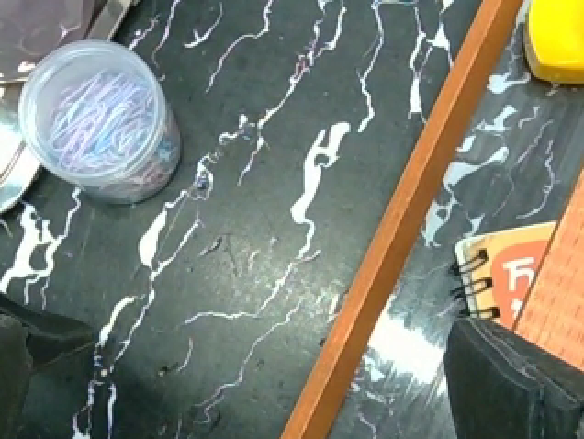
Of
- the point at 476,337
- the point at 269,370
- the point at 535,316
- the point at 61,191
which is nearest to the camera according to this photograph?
the point at 476,337

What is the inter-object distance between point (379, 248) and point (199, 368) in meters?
0.098

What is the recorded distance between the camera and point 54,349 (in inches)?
9.85

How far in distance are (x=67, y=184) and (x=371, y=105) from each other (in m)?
0.150

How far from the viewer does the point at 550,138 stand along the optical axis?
13.20 inches

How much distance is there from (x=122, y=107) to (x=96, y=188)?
36 mm

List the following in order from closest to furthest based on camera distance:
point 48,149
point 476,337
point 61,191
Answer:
point 476,337, point 48,149, point 61,191

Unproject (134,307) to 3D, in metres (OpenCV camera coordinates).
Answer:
(-0.073, 0.041, 0.331)

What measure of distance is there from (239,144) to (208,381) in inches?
4.37

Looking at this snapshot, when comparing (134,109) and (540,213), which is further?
(540,213)

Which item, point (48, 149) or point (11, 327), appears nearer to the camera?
point (11, 327)

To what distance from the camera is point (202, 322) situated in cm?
32.8

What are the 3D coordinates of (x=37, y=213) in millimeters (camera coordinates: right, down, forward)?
(-121, -3, 342)

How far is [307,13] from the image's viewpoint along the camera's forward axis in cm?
35.4

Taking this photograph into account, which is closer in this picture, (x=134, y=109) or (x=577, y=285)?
(x=577, y=285)

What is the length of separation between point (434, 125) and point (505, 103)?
0.050 metres

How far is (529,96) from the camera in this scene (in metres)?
0.340

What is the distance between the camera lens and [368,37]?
350mm

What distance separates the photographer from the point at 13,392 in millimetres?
140

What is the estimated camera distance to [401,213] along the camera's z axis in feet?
0.993

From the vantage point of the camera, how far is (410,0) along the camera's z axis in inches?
13.89

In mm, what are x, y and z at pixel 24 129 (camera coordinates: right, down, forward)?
(-109, -37, 293)
